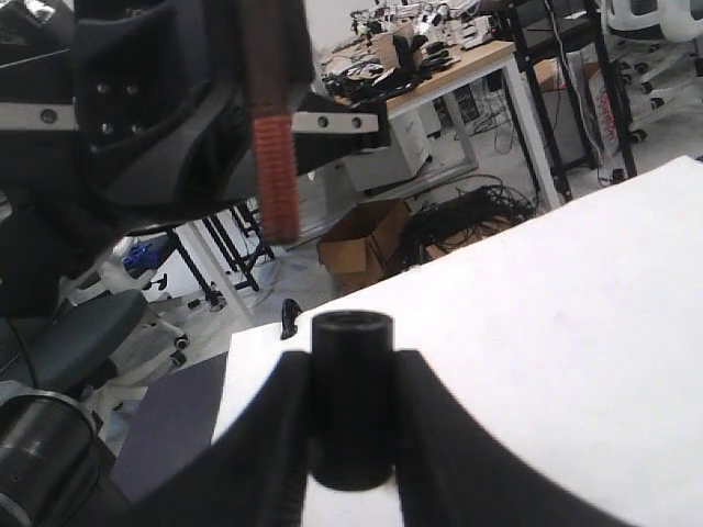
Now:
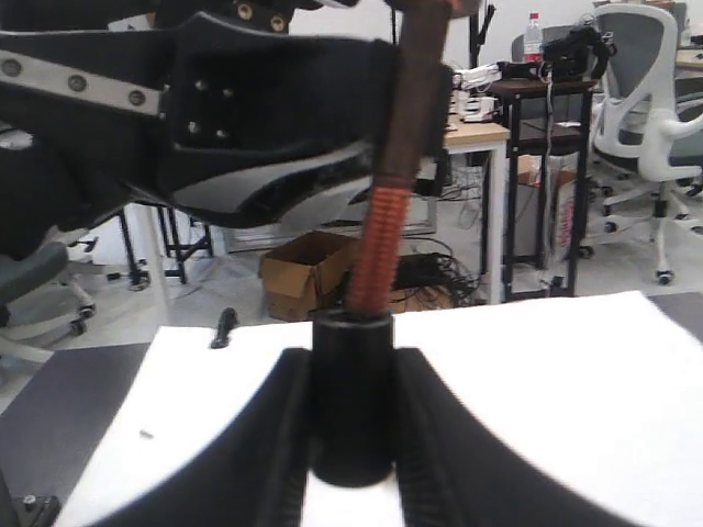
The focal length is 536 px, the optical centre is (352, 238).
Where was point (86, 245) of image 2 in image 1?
[158, 284]
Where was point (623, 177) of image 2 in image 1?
[653, 48]
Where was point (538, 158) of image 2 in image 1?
[556, 60]
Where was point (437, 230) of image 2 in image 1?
[479, 164]
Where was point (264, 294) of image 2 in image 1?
[332, 278]
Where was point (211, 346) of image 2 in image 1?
[282, 337]
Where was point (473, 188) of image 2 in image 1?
[503, 111]
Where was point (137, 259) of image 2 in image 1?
[209, 282]
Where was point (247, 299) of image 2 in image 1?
[319, 287]
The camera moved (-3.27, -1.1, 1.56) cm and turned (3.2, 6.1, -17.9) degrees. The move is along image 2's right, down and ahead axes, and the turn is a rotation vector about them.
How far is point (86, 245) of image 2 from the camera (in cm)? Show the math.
In image 1: (158, 284)
Lens distortion: small
With the camera's turn undone = (158, 284) rotated by (-3.2, -6.1, 17.9) degrees = (81, 242)
Disparity in x = 81 − 86 = -5 px, too small to triangulate
Depth ≈ 264.0 cm
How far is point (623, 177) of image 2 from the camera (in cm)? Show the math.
In image 1: (653, 48)
Lens distortion: small
With the camera's turn undone = (653, 48) rotated by (-3.2, -6.1, 17.9) degrees = (615, 176)
Disparity in x = 615 − 623 = -8 px, too small to triangulate
Depth ≈ 315.4 cm
